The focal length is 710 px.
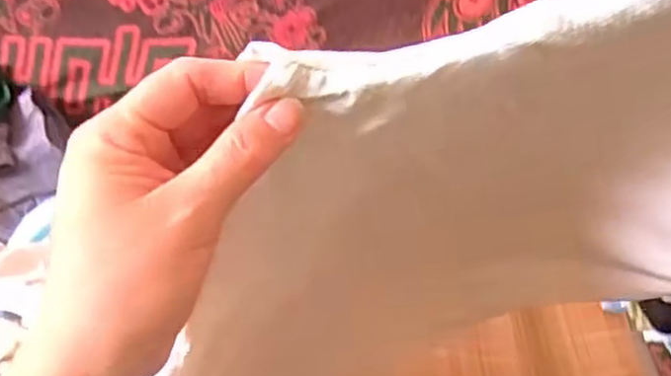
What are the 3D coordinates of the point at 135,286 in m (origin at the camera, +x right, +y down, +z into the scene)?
(-0.065, 0.032, 0.232)

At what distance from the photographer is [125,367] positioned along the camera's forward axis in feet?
0.79

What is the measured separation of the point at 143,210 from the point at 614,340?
713mm

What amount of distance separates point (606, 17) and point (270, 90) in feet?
0.41

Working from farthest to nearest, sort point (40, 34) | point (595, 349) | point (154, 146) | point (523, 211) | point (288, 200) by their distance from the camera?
point (40, 34) → point (595, 349) → point (523, 211) → point (288, 200) → point (154, 146)

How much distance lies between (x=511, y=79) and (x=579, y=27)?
3.1cm

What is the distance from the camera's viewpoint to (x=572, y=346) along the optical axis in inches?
31.92

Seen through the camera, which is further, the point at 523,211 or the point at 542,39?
the point at 523,211

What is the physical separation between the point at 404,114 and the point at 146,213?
0.356ft

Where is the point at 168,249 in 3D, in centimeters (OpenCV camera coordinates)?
(-5.6, 2.0, 23.6)

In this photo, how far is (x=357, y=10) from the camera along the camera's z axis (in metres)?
0.92

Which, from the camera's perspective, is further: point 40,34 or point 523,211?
point 40,34

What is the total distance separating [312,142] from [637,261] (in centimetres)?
21.9

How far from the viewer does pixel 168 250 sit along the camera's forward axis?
0.24 meters

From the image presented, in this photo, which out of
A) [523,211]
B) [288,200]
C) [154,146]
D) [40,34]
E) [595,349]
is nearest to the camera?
[154,146]

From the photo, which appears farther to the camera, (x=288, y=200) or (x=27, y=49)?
(x=27, y=49)

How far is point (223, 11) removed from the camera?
0.93 metres

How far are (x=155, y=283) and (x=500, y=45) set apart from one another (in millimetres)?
149

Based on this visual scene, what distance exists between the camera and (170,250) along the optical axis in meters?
0.24

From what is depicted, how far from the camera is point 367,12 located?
925mm

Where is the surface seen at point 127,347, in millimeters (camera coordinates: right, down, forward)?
(-69, 53, 236)

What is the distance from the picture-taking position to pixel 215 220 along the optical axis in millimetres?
249

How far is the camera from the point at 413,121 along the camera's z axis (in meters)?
0.29
